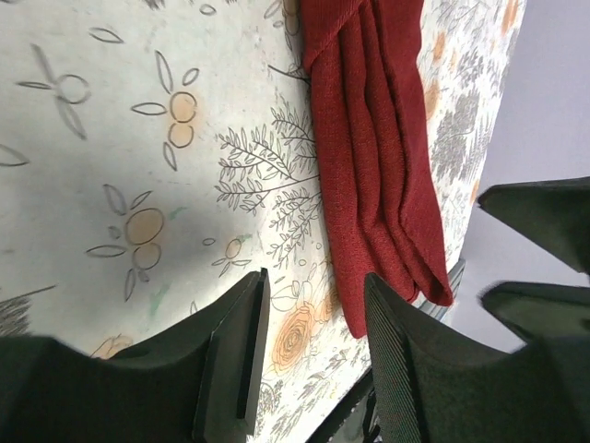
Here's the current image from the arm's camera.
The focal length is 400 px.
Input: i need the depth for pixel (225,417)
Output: I'd estimate 3.2 in.
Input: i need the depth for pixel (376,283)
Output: I'd estimate 4.9 in.
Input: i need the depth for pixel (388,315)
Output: I'd estimate 3.7 in.
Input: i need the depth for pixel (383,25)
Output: I'd estimate 6.4 in.
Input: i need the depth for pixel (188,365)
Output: I'd estimate 2.5 in.
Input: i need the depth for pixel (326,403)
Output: I'd estimate 11.7 in.
